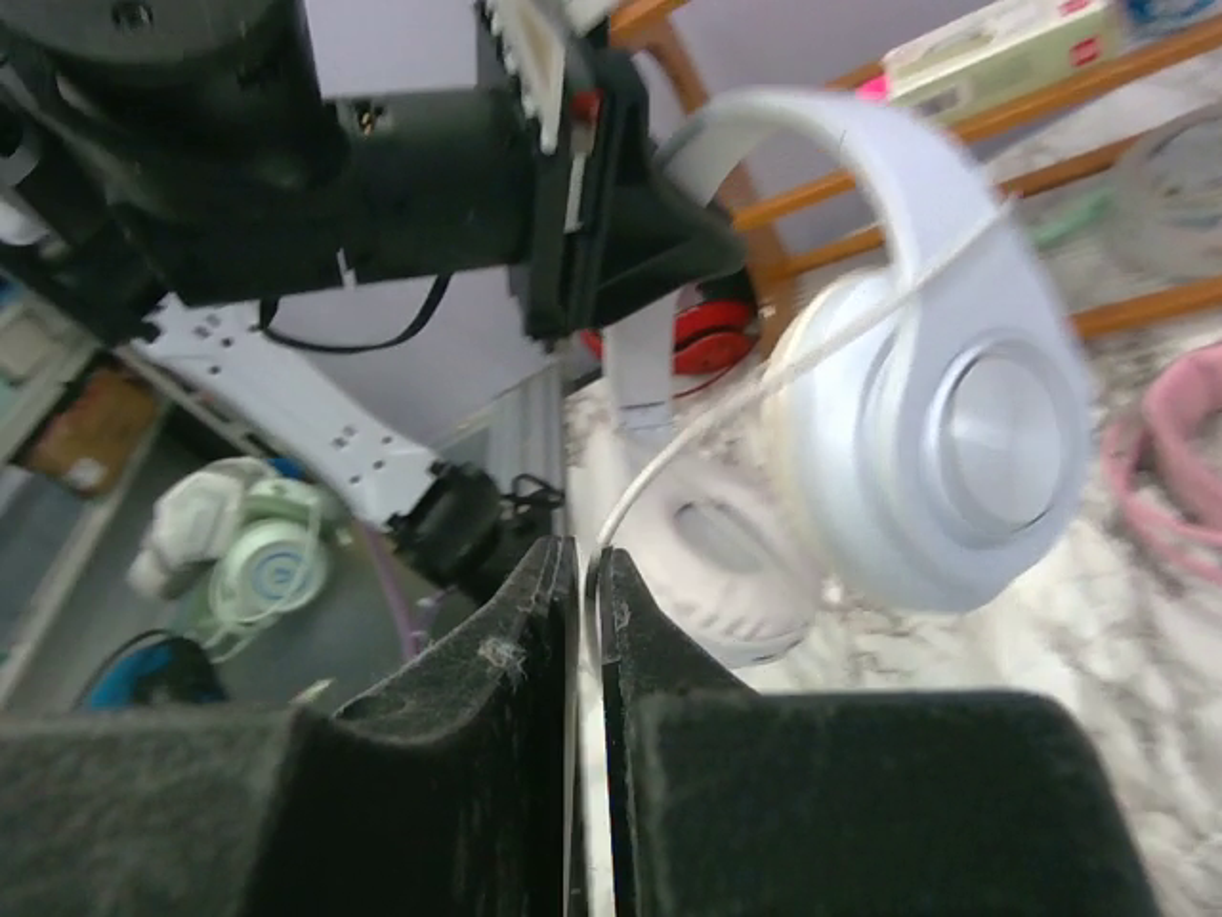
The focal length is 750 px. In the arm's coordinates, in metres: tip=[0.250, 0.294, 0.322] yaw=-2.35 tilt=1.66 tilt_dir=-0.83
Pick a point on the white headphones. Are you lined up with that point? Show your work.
White headphones: pixel (927, 425)
Spot straight below the gripper: below the picture
Gap right in the picture ≈ 0.069 m
Gap up in the picture ≈ 0.029 m
Picture right, in the arm's axes = (cos(yaw), sin(yaw)) = (cos(-2.35), sin(-2.35)) = (-0.703, -0.711)
Picture up, in the arm's axes = (-sin(yaw), cos(yaw)) = (0.711, -0.703)
Move = gap right × picture right + gap up × picture up = 0.069 × (-0.703, -0.711) + 0.029 × (0.711, -0.703) = (-0.028, -0.069) m
New position = tip + move = (0.250, 0.294) + (-0.028, -0.069) = (0.222, 0.225) m
Distance to move = √((-0.028)² + (-0.069)²) = 0.074 m
Lined up (within 0.02 m)? 0.074 ≥ 0.02, so no
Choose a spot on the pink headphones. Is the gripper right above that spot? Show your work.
Pink headphones: pixel (1186, 392)
Spot straight below the gripper: below the picture
Gap right in the picture ≈ 0.202 m
Gap up in the picture ≈ 0.217 m
Picture right, in the arm's axes = (cos(yaw), sin(yaw)) = (cos(-2.35), sin(-2.35)) = (-0.703, -0.711)
Picture up, in the arm's axes = (-sin(yaw), cos(yaw)) = (0.711, -0.703)
Move = gap right × picture right + gap up × picture up = 0.202 × (-0.703, -0.711) + 0.217 × (0.711, -0.703) = (0.012, -0.296) m
New position = tip + move = (0.250, 0.294) + (0.012, -0.296) = (0.262, -0.002) m
Distance to move = √(0.012² + (-0.296)²) = 0.296 m
Lined up (within 0.02 m)? 0.296 ≥ 0.02, so no
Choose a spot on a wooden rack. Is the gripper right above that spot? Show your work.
Wooden rack: pixel (757, 214)
Spot straight below the gripper: below the picture
Gap right in the picture ≈ 0.033 m
Gap up in the picture ≈ 0.375 m
Picture right, in the arm's axes = (cos(yaw), sin(yaw)) = (cos(-2.35), sin(-2.35)) = (-0.703, -0.711)
Picture up, in the arm's axes = (-sin(yaw), cos(yaw)) = (0.711, -0.703)
Move = gap right × picture right + gap up × picture up = 0.033 × (-0.703, -0.711) + 0.375 × (0.711, -0.703) = (0.243, -0.287) m
New position = tip + move = (0.250, 0.294) + (0.243, -0.287) = (0.493, 0.007) m
Distance to move = √(0.243² + (-0.287)²) = 0.376 m
Lined up (within 0.02 m)? 0.376 ≥ 0.02, so no
